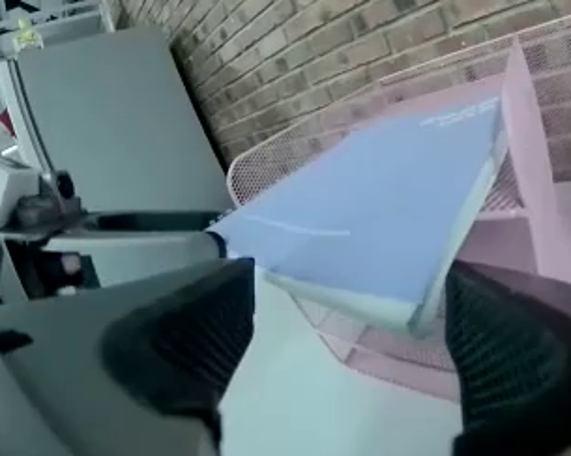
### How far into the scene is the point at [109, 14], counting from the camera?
Approximately 105.2 cm.

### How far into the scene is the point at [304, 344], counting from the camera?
Approximately 43.8 cm.

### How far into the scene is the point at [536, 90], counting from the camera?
Approximately 29.9 cm.

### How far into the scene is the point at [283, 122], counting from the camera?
Approximately 75.1 cm.

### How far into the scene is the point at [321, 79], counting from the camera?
Approximately 57.7 cm.

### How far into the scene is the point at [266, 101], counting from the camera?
Approximately 74.8 cm.

